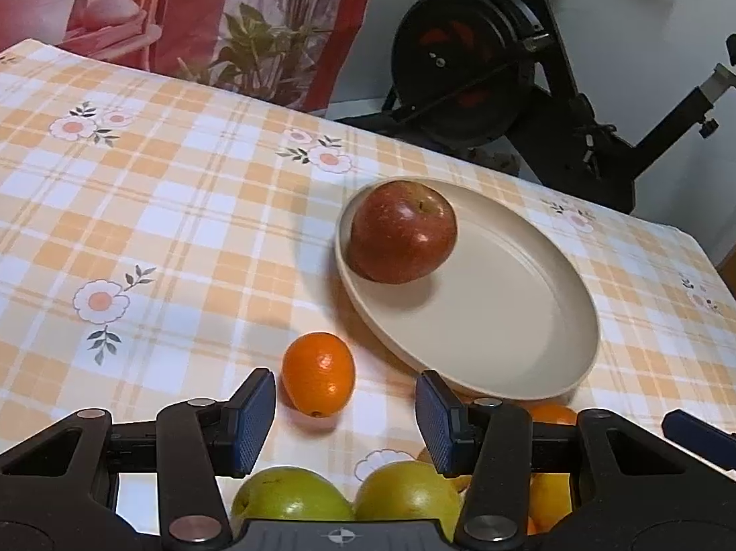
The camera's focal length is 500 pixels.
Operator: After a left-right mirror of this image, would the part of the cream plate at 521,337 sit in the left or right half?
[A] left [B] right
Robot: A
Operator: If a hand at the photo's centre reaches for the cream plate at 521,337, does it go left or right?
[A] right [B] left
Robot: A
